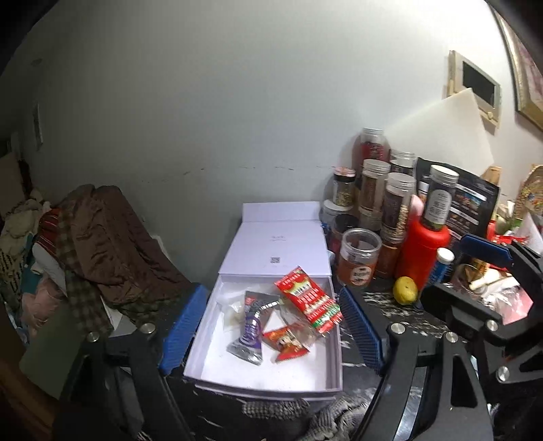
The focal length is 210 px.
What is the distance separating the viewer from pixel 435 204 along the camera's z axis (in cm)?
29.4

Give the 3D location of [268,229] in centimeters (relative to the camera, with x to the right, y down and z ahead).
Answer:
(-0.6, 0.0, 54.3)

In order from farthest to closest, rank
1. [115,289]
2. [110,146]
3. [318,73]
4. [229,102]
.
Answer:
[110,146] > [115,289] > [229,102] > [318,73]

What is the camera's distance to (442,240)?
0.30 meters

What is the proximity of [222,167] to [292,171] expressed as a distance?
0.686 ft

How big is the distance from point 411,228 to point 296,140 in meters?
0.35

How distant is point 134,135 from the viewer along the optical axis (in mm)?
585

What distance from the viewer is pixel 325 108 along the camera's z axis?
0.44 meters

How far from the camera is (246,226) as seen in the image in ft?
1.88

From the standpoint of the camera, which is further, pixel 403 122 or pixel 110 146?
pixel 110 146

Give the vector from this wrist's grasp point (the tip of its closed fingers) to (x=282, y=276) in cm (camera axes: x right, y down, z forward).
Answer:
(2.2, 5.5, 26.2)

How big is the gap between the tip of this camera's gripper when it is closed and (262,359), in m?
0.24

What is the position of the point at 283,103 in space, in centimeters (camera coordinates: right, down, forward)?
(3.1, -32.2, 46.1)

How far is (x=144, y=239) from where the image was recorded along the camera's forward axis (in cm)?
73.8

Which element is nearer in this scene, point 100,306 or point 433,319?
point 433,319

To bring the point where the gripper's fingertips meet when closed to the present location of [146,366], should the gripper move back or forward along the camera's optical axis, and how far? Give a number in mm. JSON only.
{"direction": "back", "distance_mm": 80}

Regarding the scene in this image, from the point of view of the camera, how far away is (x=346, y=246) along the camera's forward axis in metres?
0.39

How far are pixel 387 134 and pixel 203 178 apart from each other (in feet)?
1.82

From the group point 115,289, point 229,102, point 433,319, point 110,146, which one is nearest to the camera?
point 433,319

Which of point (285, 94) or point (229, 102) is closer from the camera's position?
point (285, 94)

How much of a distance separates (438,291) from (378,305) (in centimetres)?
34.6

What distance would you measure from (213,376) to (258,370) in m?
0.08

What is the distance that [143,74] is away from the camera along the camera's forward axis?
45.5 cm

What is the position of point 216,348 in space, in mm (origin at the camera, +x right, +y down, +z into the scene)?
(-97, 211, 318)

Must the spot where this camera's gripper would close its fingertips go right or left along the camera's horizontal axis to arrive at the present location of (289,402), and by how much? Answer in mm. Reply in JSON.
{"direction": "right", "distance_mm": 27}

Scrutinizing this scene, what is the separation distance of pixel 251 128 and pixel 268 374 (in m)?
0.56

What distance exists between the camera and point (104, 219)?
56.4 cm
